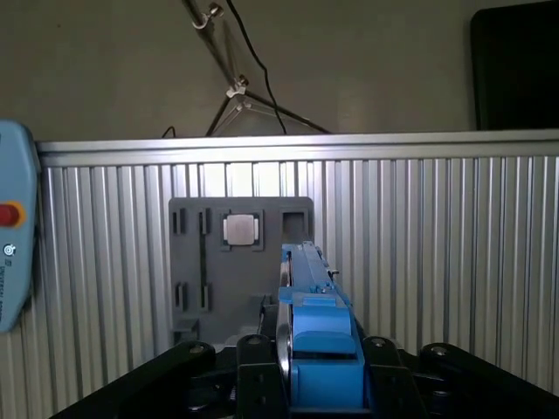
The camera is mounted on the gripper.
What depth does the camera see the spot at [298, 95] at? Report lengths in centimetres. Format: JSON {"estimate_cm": 126.0}
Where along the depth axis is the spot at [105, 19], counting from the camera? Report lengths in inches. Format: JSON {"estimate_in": 49.8}
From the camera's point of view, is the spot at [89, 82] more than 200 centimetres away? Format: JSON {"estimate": false}
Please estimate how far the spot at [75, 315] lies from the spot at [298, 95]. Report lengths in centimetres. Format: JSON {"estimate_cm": 102.0}
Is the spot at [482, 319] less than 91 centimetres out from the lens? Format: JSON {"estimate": true}
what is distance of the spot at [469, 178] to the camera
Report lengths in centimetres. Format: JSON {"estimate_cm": 49.4}
